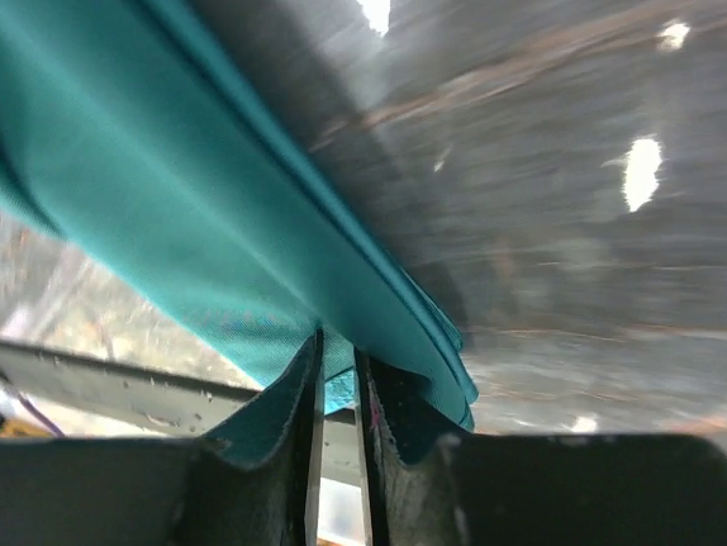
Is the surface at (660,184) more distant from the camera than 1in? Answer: yes
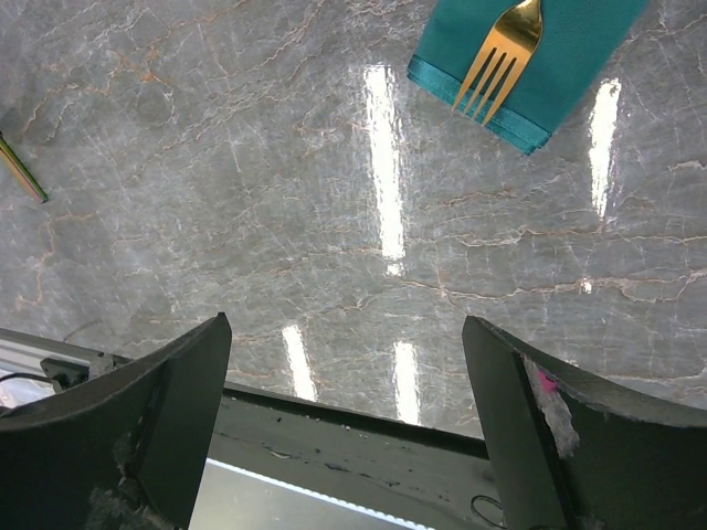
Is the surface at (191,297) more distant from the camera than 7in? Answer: yes
